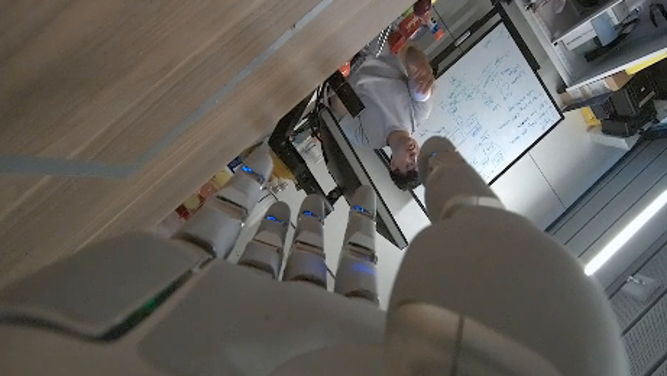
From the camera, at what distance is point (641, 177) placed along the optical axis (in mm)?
2037

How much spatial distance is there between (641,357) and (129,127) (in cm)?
190.1

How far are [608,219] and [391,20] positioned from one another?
2292 mm

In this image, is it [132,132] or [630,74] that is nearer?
[132,132]

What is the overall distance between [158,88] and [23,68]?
0.097 m

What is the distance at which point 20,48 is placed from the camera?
0.615ft

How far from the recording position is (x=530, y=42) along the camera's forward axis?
82.47 inches

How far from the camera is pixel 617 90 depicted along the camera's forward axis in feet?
6.175

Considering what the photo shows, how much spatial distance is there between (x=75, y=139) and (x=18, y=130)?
0.045 metres

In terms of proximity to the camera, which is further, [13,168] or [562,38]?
[562,38]

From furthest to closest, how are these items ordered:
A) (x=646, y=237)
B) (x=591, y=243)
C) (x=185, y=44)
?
(x=591, y=243)
(x=646, y=237)
(x=185, y=44)

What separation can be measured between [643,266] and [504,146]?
989 millimetres

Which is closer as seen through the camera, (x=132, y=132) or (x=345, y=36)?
(x=132, y=132)

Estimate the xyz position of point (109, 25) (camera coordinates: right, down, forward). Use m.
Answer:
(-0.128, -0.086, 0.210)

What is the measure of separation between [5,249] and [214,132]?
22.5 cm

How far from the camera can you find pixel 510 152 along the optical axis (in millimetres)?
2063

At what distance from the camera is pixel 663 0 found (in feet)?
5.156

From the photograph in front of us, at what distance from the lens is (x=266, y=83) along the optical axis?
0.439m

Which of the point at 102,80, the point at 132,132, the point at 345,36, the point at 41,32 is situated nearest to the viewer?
the point at 41,32

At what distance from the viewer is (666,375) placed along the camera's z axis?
109.0 cm

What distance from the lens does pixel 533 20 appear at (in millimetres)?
2040

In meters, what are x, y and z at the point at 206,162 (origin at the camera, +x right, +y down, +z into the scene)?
(-0.192, -0.034, 0.528)

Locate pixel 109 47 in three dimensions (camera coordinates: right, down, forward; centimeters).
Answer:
(-13.6, -8.0, 22.3)
